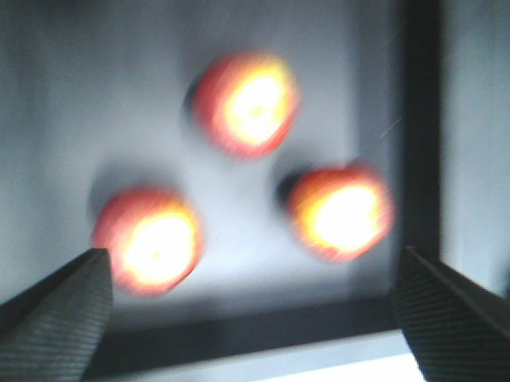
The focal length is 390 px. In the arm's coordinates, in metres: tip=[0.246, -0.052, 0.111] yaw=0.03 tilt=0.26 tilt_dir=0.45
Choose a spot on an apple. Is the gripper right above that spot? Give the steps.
Apple: pixel (147, 228)
Spot straight below the gripper: (186, 147)
Offset right in the picture: about -0.032 m
Offset up in the picture: about -0.034 m
Picture right, in the arm's axes = (cos(yaw), sin(yaw)) = (cos(0.03), sin(0.03)) = (1.000, 0.030)
Picture up, in the arm's axes = (-sin(yaw), cos(yaw)) = (-0.030, 1.000)
Move = offset right * picture right + offset up * picture up = -0.032 * (1.000, 0.030) + (-0.034) * (-0.030, 1.000) = (-0.031, -0.035) m
Goal = tip + move = (0.246, -0.052) + (-0.031, -0.035) = (0.215, -0.087) m
Length of the move = sqrt((-0.031)^2 + (-0.035)^2) = 0.047 m
Lined up (within 0.02 m)? 0.047 >= 0.02, so no
